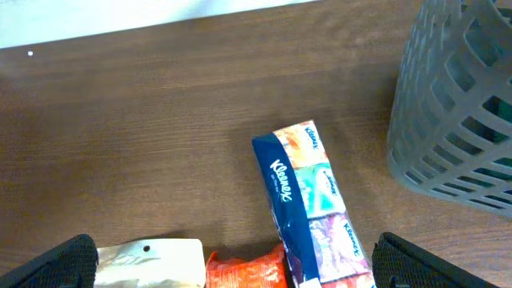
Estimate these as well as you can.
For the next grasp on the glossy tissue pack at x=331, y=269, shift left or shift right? I'm going with right.
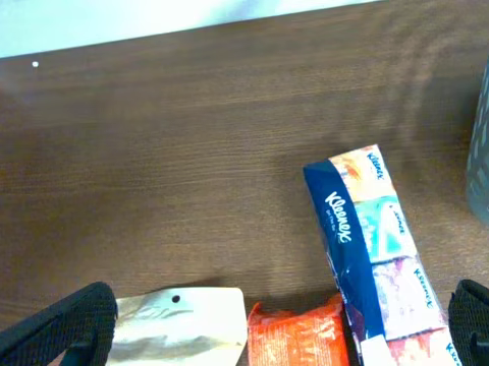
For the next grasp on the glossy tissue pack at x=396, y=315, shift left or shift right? I'm going with right.
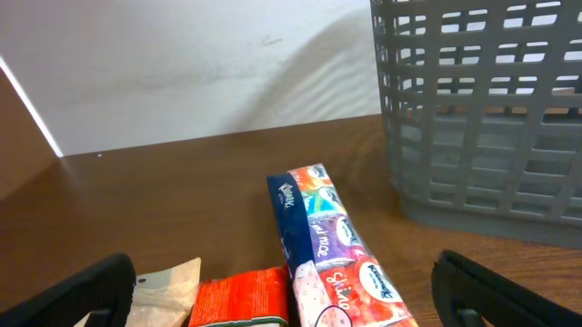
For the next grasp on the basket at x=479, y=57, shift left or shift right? I'm going with right.
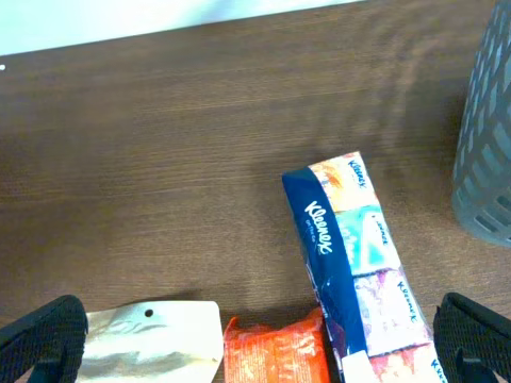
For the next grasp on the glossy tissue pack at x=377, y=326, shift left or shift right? I'm going with right.
